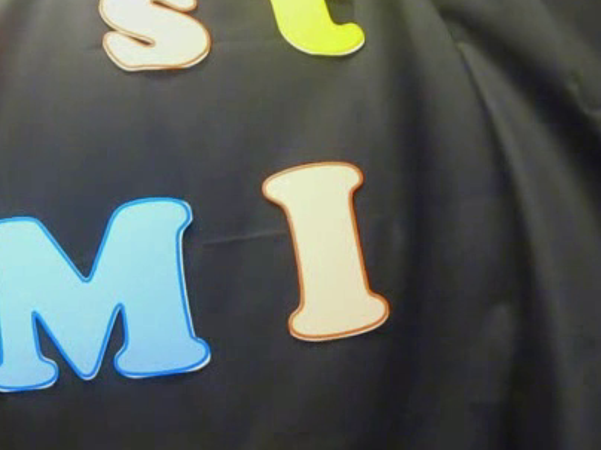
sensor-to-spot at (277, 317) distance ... 30 inches
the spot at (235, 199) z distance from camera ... 31 inches
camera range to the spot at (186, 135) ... 31 inches
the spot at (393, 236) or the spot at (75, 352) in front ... the spot at (75, 352)
